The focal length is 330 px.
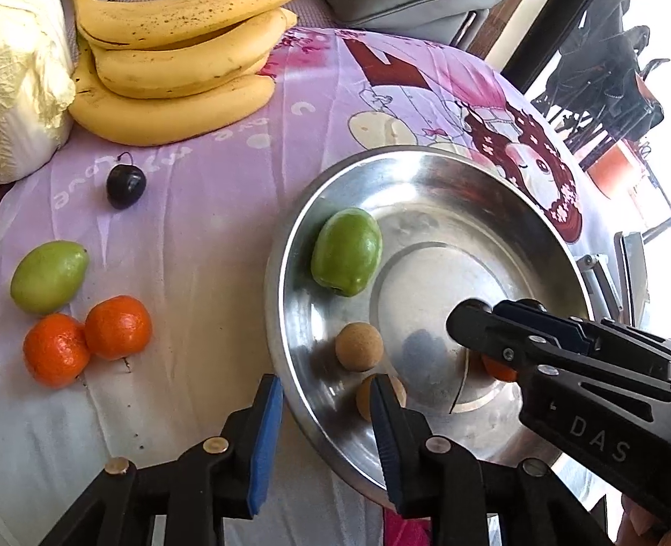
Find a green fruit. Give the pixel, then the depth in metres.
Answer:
(347, 251), 0.169 metres

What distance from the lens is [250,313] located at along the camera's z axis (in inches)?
6.79

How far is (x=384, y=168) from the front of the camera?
210 millimetres

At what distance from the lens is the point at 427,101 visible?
30.8 cm

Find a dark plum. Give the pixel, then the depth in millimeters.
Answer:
(125, 186), 171 millimeters

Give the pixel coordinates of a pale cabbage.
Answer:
[3, 75]

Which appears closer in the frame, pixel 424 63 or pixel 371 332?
pixel 371 332

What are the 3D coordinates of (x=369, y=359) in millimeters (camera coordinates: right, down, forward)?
(17, 44, 161)

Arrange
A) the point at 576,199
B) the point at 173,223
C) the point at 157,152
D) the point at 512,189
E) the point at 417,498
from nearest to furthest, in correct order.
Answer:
the point at 417,498 → the point at 173,223 → the point at 157,152 → the point at 512,189 → the point at 576,199

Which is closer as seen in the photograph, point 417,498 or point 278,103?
point 417,498

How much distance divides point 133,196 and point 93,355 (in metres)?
0.101

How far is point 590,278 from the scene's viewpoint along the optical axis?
0.849 ft

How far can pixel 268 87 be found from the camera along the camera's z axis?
24.3 cm

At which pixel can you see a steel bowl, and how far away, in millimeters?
[302,274], 174 millimeters

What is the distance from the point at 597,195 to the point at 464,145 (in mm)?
234

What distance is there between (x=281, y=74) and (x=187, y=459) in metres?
0.318

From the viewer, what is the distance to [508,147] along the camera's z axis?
0.990 feet

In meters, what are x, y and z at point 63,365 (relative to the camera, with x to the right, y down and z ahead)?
(-0.131, 0.041, 0.114)

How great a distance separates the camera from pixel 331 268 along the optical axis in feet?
0.548

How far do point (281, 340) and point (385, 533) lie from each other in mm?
119

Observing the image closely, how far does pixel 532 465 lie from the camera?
6.2cm
